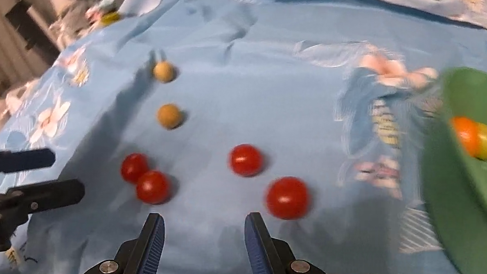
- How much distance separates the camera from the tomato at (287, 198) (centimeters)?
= 16.2
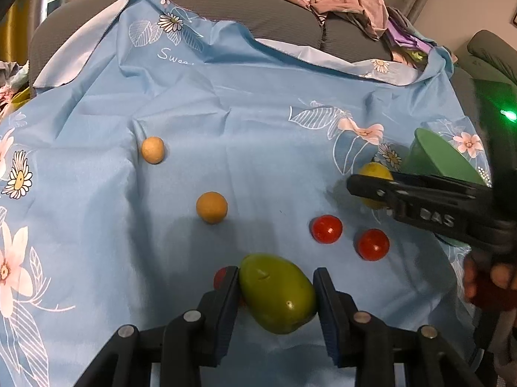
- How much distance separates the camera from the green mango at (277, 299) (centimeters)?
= 9.3
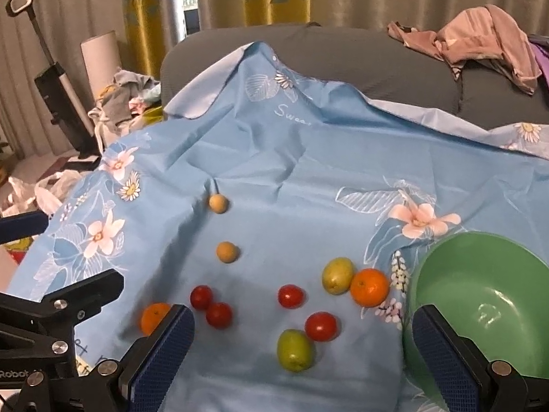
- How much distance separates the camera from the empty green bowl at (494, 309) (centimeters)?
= 29.4
